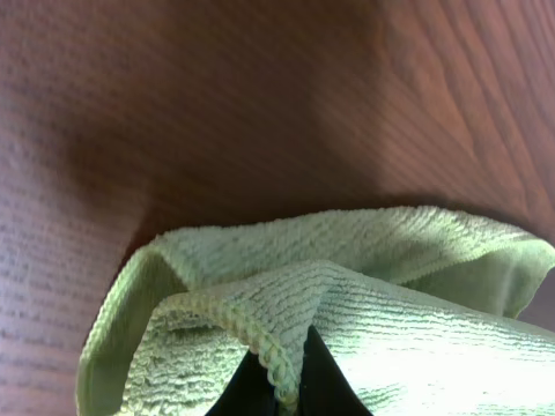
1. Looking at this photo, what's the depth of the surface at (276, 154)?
0.140 m
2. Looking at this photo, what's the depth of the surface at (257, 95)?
0.128 m
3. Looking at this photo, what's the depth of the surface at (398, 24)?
0.149 m
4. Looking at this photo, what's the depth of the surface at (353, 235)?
0.163 m
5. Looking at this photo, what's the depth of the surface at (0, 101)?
0.093 m
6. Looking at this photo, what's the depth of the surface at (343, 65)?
0.142 m
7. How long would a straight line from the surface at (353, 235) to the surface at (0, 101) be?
0.129 m
